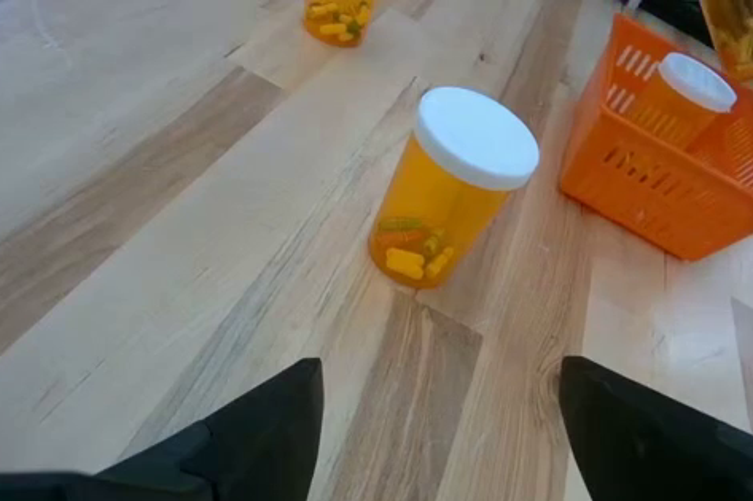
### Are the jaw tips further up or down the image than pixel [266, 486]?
The jaw tips are further up in the image.

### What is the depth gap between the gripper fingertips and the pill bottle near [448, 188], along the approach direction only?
About 0.076 metres along the axis.

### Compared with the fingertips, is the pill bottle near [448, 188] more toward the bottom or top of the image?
The pill bottle near [448, 188] is nearer the top of the image than the fingertips.

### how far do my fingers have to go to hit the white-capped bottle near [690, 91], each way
Approximately 0.147 metres right, 0.063 metres up and 0.202 metres forward.

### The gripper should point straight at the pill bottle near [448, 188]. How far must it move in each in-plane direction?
It needs 0.005 metres right and 0.029 metres up.

